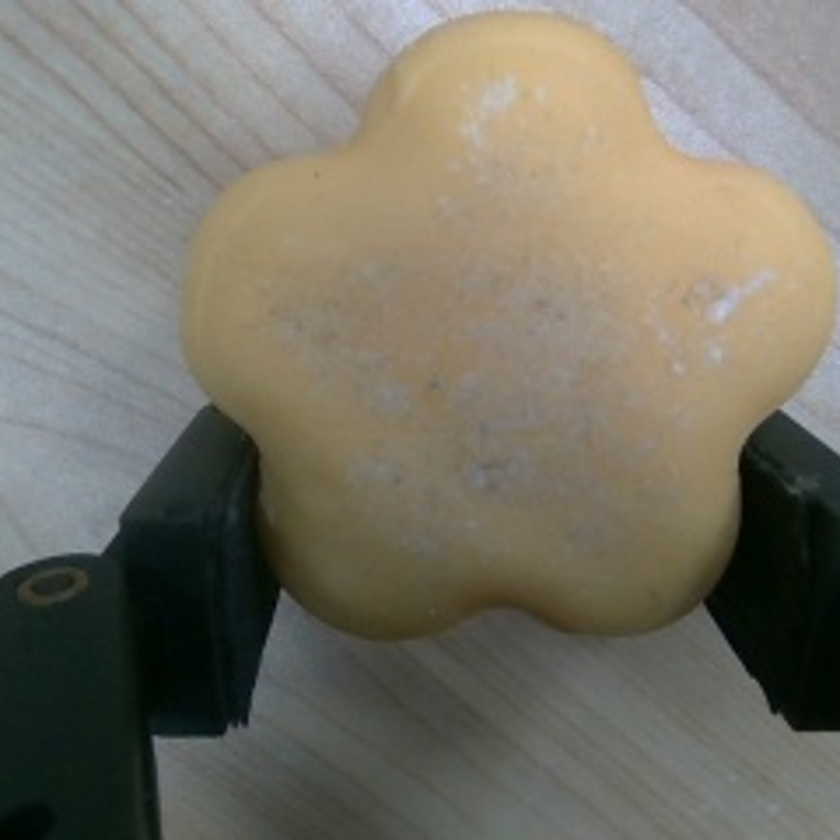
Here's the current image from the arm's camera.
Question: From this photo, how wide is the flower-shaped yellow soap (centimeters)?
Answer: 5.6

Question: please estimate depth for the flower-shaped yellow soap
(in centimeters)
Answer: 6.6

